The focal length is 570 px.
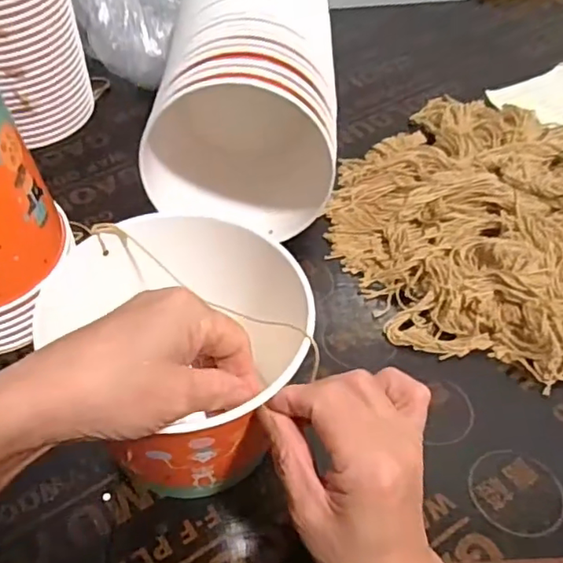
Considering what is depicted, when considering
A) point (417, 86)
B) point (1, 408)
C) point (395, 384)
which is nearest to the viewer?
point (1, 408)

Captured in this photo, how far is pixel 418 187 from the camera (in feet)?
1.868

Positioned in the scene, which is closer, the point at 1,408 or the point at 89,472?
the point at 1,408

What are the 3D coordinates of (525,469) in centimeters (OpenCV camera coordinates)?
(17.2, 13.8, 41.8)

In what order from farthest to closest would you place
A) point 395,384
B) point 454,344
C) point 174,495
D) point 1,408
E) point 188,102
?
point 188,102 > point 454,344 > point 174,495 > point 395,384 > point 1,408

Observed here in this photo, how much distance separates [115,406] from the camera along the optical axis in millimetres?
234

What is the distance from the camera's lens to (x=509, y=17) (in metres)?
0.893

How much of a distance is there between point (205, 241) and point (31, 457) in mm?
192

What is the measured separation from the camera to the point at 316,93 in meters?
0.554

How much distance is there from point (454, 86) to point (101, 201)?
443 millimetres

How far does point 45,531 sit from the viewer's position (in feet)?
1.195

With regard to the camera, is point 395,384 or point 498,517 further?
point 498,517

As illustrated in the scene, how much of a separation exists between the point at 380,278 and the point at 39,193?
30.1cm

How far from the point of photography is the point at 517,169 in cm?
55.5

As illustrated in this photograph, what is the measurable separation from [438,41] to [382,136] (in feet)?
0.895

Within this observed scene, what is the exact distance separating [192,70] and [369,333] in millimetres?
271

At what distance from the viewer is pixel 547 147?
2.062ft

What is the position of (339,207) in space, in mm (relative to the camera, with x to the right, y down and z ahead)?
(53, -67, 593)

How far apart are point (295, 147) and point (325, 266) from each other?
0.149 metres

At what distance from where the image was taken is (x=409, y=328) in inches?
19.60

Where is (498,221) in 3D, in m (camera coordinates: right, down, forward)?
(0.182, -0.046, 0.531)

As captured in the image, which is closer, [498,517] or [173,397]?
[173,397]

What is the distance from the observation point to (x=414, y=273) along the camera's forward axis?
20.57 inches
